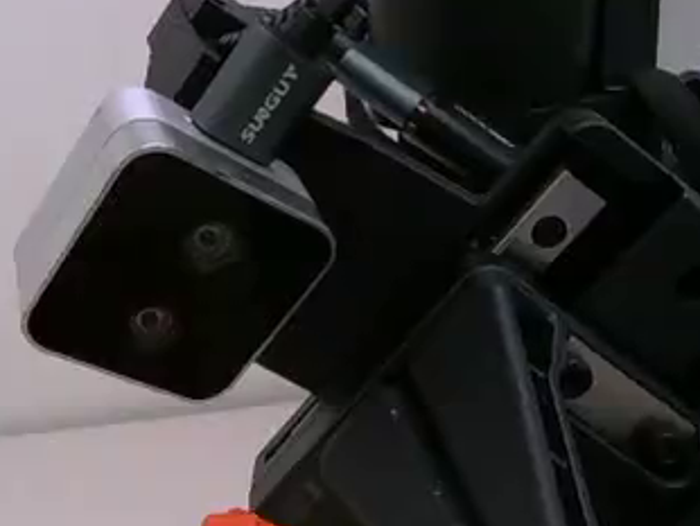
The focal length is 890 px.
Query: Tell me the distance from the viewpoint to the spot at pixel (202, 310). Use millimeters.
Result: 150 mm
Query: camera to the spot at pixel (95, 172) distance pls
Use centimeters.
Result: 13.7 cm
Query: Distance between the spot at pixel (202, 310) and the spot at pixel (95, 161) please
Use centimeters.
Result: 3.1 cm
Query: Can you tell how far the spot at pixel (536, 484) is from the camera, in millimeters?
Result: 119 mm
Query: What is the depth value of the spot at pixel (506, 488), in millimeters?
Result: 123 mm
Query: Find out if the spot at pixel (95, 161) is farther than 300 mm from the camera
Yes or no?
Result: no
